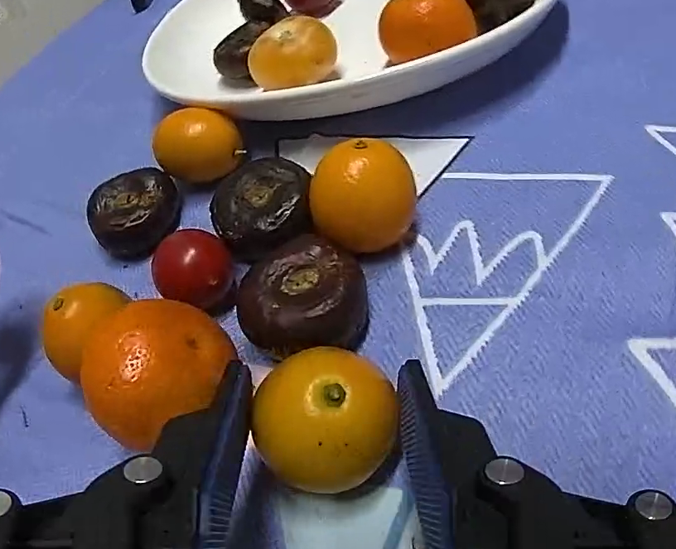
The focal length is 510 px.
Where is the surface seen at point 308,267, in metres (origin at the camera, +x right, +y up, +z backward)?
(-0.009, 0.002, -0.155)

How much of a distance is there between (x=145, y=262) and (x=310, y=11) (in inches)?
7.74

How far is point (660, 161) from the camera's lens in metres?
0.165

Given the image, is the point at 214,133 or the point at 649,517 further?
the point at 214,133

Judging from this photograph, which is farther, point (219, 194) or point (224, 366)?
point (219, 194)

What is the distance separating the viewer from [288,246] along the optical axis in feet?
0.534

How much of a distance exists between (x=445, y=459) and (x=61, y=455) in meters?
0.138

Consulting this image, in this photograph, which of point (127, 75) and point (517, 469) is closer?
point (517, 469)

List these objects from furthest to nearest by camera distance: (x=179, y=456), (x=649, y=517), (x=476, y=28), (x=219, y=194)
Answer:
1. (x=476, y=28)
2. (x=219, y=194)
3. (x=179, y=456)
4. (x=649, y=517)

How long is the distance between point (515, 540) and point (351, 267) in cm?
10.2

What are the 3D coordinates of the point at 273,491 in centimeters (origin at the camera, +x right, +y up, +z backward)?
(-1.7, -6.0, -13.0)

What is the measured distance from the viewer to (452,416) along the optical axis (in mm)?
96

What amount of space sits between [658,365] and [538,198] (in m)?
0.076

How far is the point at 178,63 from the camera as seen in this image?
28.5 centimetres

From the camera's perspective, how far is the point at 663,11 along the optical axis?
0.741 ft

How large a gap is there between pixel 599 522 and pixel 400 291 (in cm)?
10.4

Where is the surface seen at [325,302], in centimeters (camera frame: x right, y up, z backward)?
(-0.4, -0.8, -14.6)

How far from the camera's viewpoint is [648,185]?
16.0 cm

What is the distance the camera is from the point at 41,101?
1.253 ft

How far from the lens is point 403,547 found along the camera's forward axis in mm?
112

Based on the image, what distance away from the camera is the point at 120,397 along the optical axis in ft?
0.402

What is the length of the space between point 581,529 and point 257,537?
87mm

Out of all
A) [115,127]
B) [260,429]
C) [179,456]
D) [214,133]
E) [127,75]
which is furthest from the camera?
[127,75]
